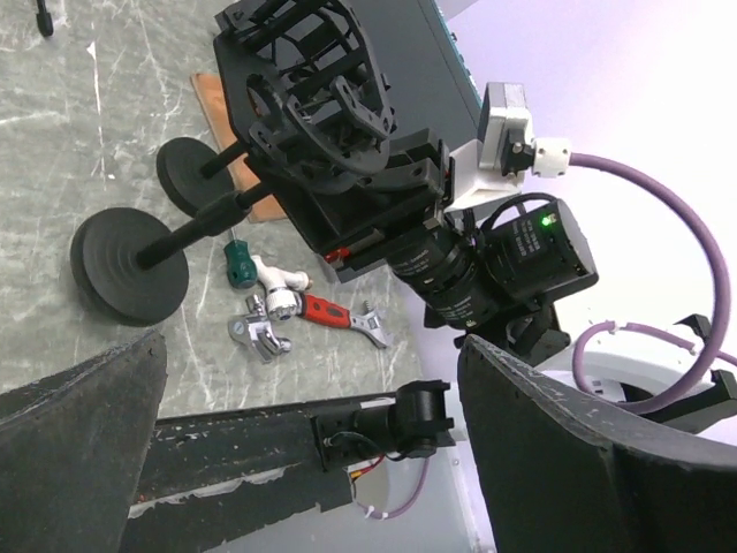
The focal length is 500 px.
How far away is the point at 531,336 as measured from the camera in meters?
0.404

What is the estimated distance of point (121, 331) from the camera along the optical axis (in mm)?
455

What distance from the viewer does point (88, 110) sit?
0.510 metres

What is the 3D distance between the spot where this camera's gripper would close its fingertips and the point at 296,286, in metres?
0.534

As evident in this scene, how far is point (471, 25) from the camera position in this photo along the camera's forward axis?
3.310ft

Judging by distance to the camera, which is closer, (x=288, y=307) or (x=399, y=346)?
(x=288, y=307)

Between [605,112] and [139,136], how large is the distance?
2.421ft

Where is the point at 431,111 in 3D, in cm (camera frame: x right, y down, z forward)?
(8.7, -23.3, 71.1)

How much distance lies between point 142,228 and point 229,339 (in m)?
0.167

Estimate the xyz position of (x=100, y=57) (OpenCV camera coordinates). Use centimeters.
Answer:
(-31.0, -25.4, 55.0)

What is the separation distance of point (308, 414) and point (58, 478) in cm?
55.9

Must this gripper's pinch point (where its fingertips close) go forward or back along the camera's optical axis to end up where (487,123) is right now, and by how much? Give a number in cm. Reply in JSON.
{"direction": "forward", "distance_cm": 13.9}

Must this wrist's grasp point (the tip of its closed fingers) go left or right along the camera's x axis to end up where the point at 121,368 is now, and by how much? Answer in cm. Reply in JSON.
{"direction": "left", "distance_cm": 4.0}

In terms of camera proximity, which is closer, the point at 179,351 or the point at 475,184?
the point at 475,184

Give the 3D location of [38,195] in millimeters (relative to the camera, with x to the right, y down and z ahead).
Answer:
(-303, -75, 432)

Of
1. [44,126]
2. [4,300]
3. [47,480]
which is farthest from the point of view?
[44,126]

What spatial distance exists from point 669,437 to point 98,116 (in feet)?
1.938

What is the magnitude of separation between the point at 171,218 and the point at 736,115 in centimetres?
81.7

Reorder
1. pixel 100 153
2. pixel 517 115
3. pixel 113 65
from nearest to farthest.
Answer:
pixel 517 115, pixel 100 153, pixel 113 65

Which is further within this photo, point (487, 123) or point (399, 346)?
point (399, 346)

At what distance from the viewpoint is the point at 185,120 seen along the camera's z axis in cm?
63.3

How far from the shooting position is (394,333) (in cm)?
89.2

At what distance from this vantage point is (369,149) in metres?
0.245

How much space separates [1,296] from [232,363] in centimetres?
24.1

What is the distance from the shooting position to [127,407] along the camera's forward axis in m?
0.114

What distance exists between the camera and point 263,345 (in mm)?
596

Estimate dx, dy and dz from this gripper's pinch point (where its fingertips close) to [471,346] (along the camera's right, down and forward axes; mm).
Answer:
(45, 0, -14)
